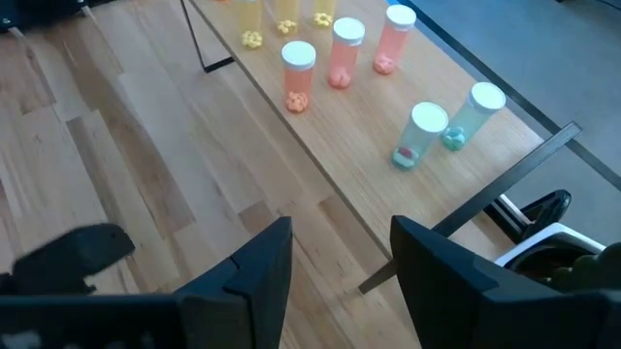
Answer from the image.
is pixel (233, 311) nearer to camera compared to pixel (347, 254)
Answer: Yes
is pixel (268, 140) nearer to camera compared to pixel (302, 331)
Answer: No
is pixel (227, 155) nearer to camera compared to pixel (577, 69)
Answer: Yes
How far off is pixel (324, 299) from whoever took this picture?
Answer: 35.9 centimetres
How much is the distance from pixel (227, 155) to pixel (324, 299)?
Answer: 22.5 centimetres
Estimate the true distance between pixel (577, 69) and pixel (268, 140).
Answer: 215.8 centimetres
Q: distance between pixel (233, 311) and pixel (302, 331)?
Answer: 32.7 centimetres
